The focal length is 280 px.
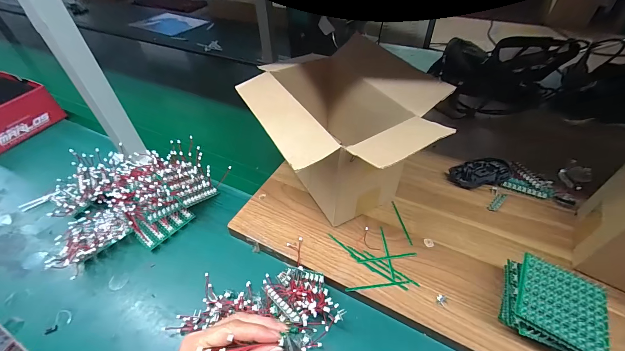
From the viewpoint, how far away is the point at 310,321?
384 mm

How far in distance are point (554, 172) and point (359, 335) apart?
48.3 centimetres

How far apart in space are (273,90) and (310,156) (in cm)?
15.1

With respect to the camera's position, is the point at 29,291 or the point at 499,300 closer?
the point at 499,300

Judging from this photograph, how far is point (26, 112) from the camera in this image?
68.3 cm

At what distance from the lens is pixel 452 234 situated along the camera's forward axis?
0.441 meters

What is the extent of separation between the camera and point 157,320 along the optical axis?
39.0cm

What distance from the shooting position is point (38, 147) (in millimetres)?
692

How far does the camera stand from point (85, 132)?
0.744 metres

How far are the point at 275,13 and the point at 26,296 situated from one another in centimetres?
88.0

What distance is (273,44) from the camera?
36.18 inches

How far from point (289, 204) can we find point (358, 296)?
188 millimetres

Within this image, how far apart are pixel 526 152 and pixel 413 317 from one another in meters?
0.468

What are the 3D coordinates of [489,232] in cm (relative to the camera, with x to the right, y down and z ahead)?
(27.4, 8.8, 44.0)

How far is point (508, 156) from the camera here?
61.6 centimetres

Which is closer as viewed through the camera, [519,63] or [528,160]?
[528,160]

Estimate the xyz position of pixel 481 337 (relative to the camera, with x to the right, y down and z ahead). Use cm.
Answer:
(20.2, 19.4, 33.8)

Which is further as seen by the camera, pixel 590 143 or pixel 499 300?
pixel 590 143

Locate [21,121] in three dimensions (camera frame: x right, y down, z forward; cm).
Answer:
(-69.6, -12.8, 67.8)

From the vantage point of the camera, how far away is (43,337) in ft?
1.249

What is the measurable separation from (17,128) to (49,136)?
0.190 feet

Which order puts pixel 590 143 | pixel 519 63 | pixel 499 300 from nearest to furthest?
pixel 499 300, pixel 590 143, pixel 519 63

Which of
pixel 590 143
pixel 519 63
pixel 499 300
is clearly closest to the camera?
pixel 499 300
